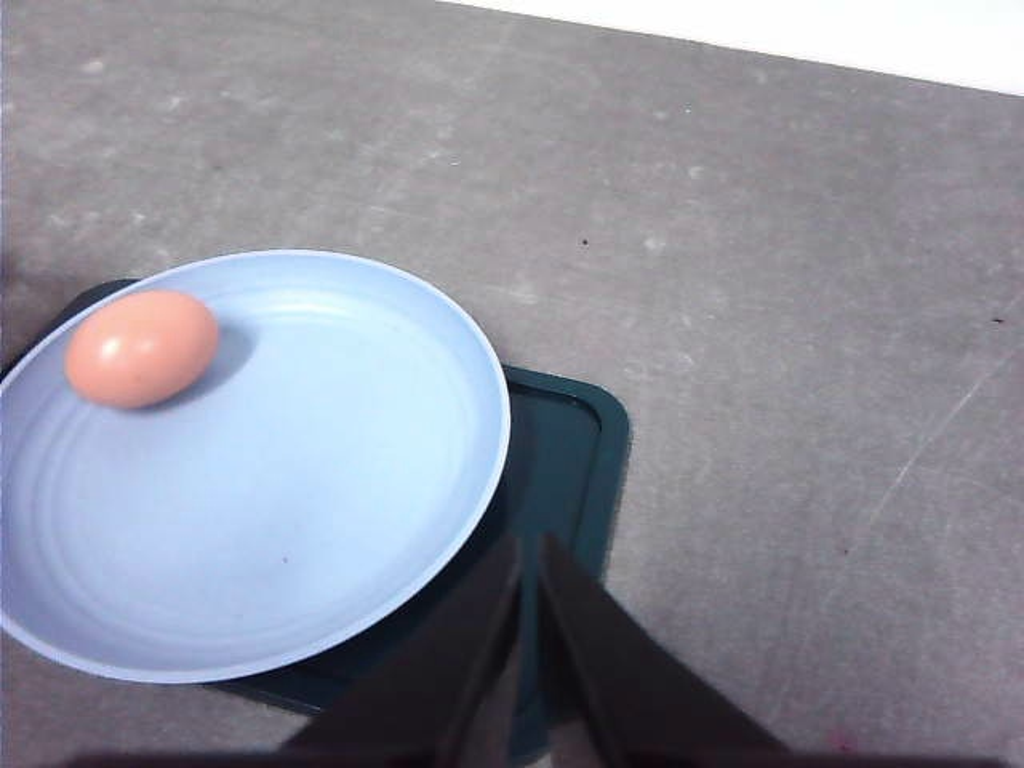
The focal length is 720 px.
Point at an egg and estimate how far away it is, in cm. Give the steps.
Pixel: (141, 344)
Edge pixels: (117, 300), (166, 398)
Apparent size = sqrt((166 - 117)**2 + (398 - 300)**2) = 110 px
Real size ~ 4.3 cm
Distance from the camera = focal length * real size / apparent size = 720 * 4.3 / 110 = 28.1 cm
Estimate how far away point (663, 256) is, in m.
0.409
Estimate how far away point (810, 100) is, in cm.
54.2
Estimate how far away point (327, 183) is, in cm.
43.5
